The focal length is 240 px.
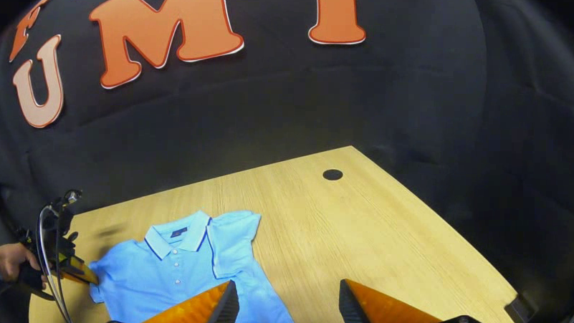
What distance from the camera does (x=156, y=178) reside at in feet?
1.925

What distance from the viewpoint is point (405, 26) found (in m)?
0.487

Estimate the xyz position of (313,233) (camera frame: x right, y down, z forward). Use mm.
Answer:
(50, 152, 408)

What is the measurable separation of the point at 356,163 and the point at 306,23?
1.460ft

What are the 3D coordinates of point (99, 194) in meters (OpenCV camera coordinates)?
(-0.587, 0.096, 0.539)

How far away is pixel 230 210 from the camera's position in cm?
50.7

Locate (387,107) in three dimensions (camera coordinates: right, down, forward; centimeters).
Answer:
(31.4, -19.9, 66.6)

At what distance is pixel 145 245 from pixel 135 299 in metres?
0.152

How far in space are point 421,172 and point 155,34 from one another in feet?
2.891

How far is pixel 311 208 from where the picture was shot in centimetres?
47.9

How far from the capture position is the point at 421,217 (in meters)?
0.403

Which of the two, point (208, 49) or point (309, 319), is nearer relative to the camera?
point (309, 319)

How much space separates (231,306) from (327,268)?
254 mm

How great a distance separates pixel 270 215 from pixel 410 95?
55.7 cm

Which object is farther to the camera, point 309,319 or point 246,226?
point 246,226

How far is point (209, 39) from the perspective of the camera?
42.1 cm

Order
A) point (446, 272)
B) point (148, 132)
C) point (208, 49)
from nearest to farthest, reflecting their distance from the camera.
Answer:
point (446, 272) → point (208, 49) → point (148, 132)

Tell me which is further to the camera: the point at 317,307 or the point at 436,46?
the point at 436,46

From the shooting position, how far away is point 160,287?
0.980 feet

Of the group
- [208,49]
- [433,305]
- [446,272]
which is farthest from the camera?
[208,49]

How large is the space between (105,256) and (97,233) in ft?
0.484

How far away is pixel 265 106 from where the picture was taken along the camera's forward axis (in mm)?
566

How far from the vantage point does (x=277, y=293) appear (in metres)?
0.290
